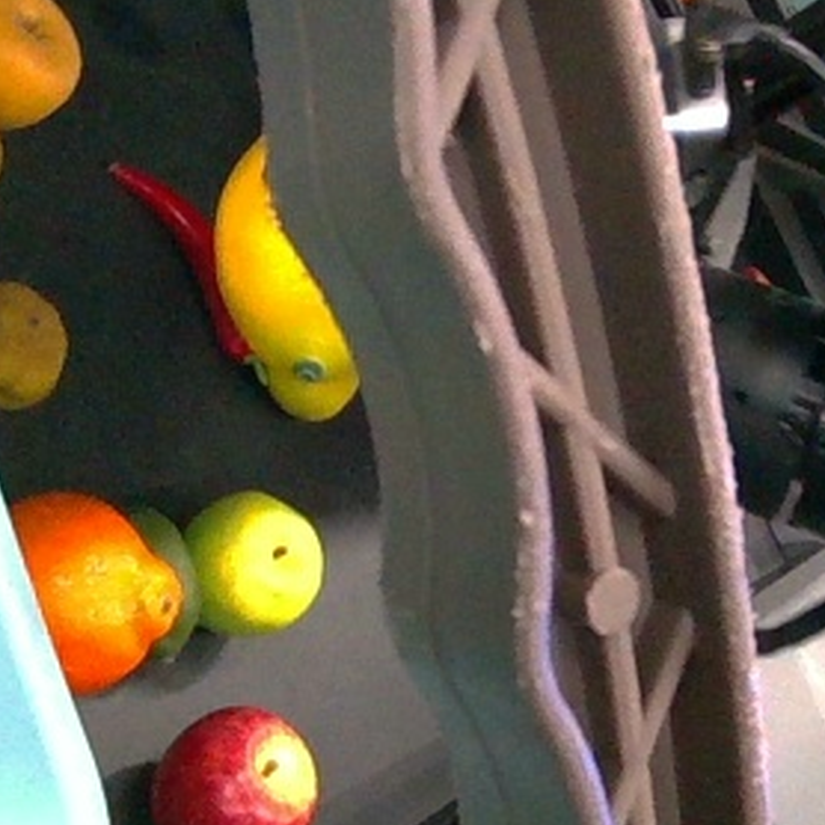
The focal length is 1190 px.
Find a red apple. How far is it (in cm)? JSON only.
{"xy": [232, 790], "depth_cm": 55.2}
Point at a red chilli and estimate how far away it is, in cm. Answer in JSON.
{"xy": [179, 218], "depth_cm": 73.3}
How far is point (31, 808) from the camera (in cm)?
23.0
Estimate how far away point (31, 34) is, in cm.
62.5
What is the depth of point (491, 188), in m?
0.06
